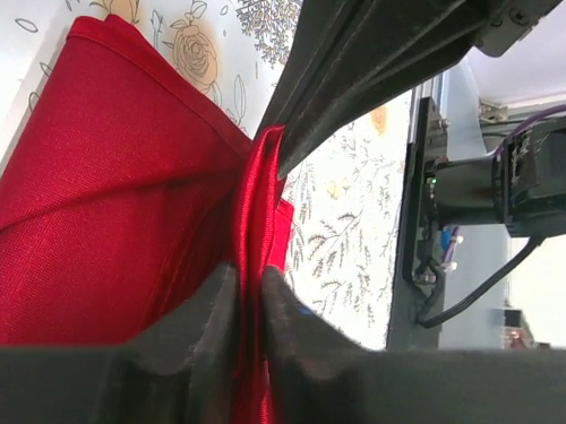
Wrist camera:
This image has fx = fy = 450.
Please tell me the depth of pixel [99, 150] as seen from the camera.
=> about 135 millimeters
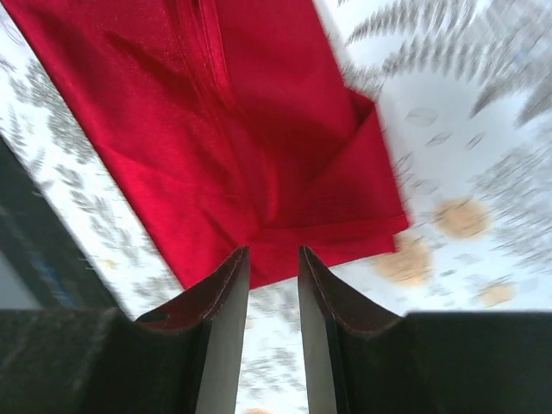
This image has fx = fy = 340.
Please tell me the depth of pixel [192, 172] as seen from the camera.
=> about 221 millimeters
